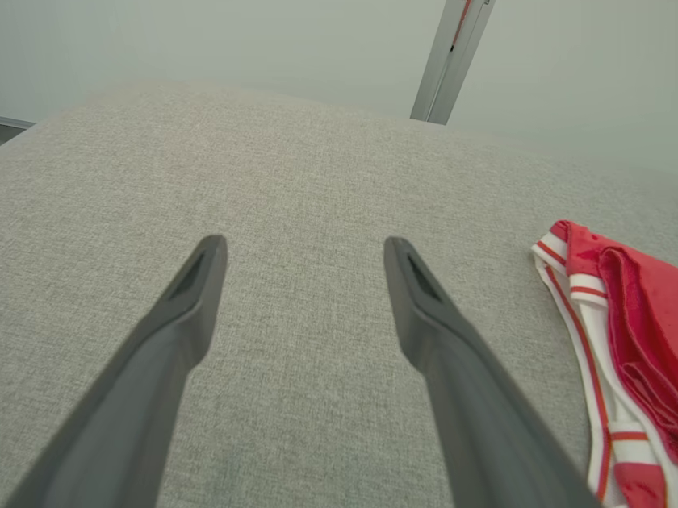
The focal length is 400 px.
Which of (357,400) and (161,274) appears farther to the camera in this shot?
(161,274)

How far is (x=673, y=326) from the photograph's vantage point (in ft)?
0.68

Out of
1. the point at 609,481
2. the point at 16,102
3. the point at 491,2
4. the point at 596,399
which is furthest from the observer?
the point at 16,102

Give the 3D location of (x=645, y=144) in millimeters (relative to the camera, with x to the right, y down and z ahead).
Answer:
(565, -203, 757)

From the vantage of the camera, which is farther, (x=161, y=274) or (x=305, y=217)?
(x=305, y=217)

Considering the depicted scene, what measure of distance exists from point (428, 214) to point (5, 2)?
0.95m

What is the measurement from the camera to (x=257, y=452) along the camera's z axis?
0.538 feet

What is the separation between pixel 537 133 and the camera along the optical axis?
0.76 meters

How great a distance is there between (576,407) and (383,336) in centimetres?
9.8

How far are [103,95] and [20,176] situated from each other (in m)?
0.18

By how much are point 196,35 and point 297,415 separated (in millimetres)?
753

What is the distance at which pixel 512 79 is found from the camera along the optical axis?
706 millimetres

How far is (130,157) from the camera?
11.30 inches

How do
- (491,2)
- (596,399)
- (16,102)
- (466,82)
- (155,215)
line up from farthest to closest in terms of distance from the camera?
(16,102), (466,82), (491,2), (155,215), (596,399)

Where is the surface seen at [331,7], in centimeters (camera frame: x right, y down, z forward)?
(-1.1, -42.9, 65.0)

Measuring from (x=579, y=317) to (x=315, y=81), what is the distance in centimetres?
64.8

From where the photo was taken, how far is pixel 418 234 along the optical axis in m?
0.28

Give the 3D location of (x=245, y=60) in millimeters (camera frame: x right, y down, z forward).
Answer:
(-177, -376, 715)

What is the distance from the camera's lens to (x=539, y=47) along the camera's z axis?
2.201 ft

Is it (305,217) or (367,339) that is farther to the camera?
(305,217)

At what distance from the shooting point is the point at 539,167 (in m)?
0.40

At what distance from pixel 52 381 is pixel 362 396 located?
0.459ft

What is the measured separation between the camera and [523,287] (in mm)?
256
